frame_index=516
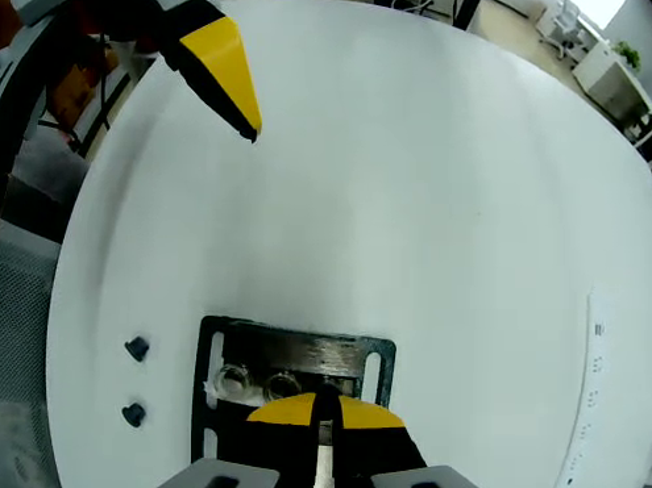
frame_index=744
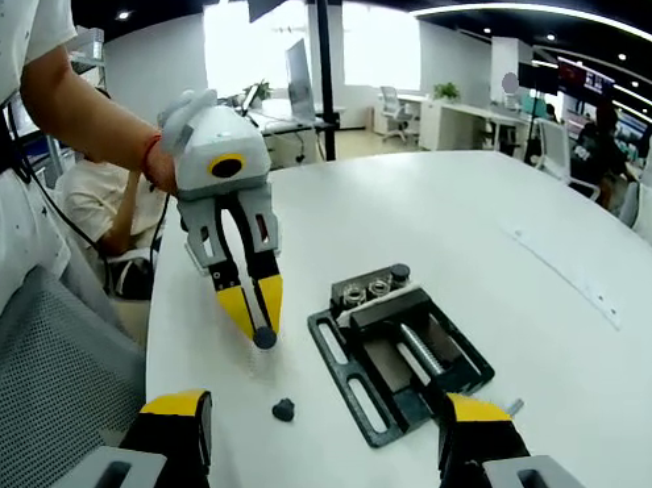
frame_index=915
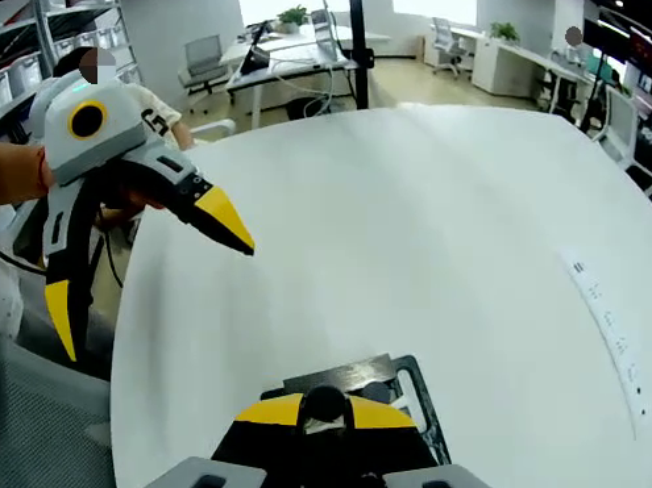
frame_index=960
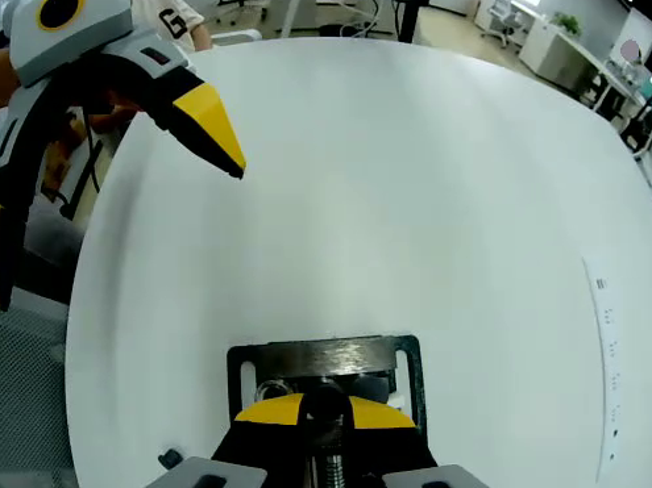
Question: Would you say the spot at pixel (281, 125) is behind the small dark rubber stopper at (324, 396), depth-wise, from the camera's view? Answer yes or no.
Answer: yes

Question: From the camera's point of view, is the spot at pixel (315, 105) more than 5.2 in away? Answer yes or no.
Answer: yes

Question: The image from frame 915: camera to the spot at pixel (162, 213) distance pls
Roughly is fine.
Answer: roughly 15 in

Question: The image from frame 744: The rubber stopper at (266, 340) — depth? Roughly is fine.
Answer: roughly 8 in

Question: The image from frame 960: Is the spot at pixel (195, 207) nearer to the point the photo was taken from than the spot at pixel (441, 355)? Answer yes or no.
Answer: no

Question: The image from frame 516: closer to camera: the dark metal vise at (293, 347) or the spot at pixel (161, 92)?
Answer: the dark metal vise at (293, 347)

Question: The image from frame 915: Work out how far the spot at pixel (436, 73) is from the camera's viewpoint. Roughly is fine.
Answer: roughly 124 in

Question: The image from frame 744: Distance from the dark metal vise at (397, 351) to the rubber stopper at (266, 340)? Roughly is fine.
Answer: roughly 4 in

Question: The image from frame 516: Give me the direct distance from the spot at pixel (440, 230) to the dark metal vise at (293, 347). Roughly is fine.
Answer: roughly 6 in

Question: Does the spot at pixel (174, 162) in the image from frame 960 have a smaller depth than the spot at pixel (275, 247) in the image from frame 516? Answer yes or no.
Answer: no

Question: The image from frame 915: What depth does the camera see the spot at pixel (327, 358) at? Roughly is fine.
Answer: roughly 9 in

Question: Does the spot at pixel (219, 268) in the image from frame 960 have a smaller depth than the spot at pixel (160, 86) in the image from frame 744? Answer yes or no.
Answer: yes

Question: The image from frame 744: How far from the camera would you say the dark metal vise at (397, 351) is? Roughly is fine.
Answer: roughly 9 in

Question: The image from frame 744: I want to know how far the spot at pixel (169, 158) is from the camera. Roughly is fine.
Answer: roughly 9 in

